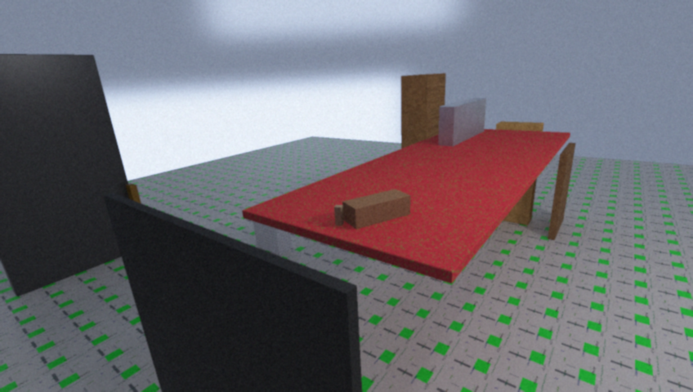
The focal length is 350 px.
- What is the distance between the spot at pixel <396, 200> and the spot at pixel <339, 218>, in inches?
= 6.7
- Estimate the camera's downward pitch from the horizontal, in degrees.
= 19
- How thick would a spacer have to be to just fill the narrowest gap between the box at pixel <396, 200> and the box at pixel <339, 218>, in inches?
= 0.4
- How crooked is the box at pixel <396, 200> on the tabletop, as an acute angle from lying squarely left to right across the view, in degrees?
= 28
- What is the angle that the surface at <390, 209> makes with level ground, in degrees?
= 90
